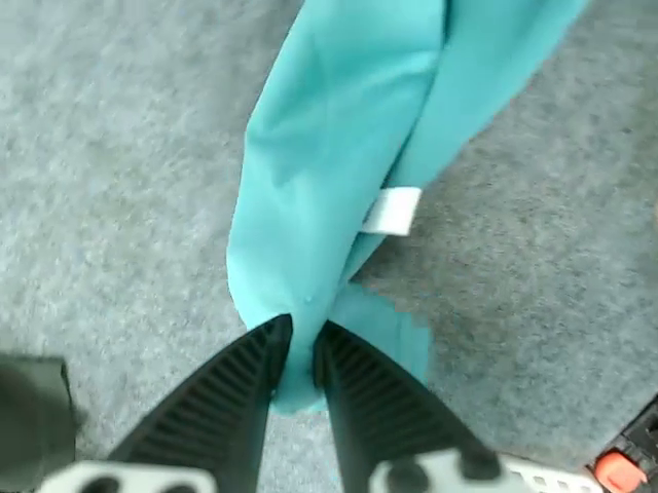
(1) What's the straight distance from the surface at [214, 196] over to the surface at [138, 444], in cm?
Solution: The surface at [138, 444] lies at a distance from the surface at [214, 196] of about 18 cm.
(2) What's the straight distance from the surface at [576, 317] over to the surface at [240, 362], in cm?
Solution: The surface at [240, 362] lies at a distance from the surface at [576, 317] of about 18 cm.
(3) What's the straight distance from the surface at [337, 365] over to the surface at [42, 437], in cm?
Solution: The surface at [42, 437] lies at a distance from the surface at [337, 365] of about 22 cm.
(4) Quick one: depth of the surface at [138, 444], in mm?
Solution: Along the camera's viewing axis, the surface at [138, 444] is 82 mm out.
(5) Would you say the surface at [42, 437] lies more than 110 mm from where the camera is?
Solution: yes
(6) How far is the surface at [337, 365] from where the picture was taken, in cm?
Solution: The z-distance from the camera to the surface at [337, 365] is 11 cm.
